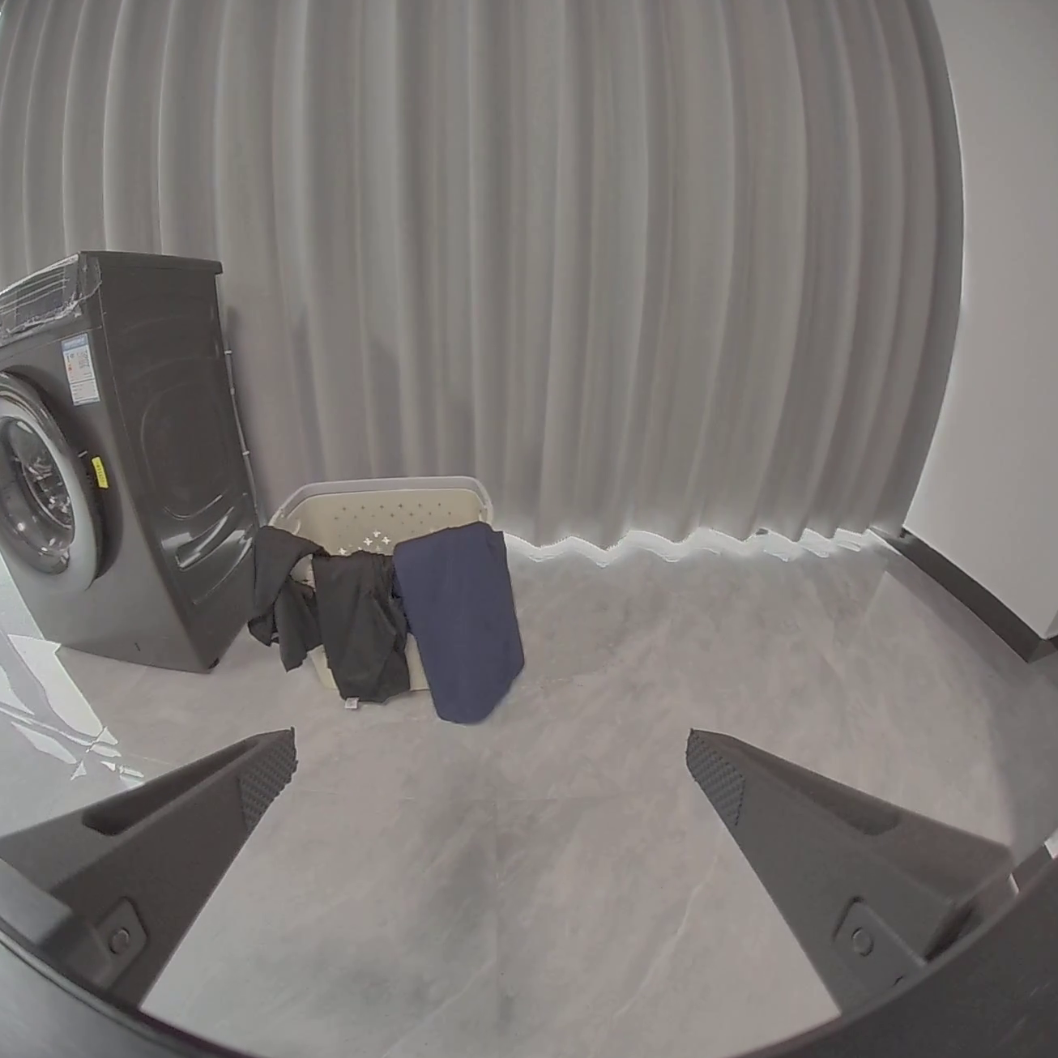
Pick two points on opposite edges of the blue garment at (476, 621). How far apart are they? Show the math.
True span: about 16.5 cm
Opposite edges: (412, 633), (516, 615)
Apparent span = sqrt((516 - 412)^2 + (633 - 615)^2) = 106 px
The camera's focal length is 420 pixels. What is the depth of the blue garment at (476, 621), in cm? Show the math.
Distance from the camera = focal length * true span / apparent span = 420 * 16.5 / 106 = 65.4 cm
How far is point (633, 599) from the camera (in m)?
1.049
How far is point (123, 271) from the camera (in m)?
0.502
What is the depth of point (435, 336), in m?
1.023
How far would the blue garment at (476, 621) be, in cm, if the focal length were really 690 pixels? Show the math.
Distance from the camera = focal length * true span / apparent span = 690 * 16.5 / 106 = 107.4 cm
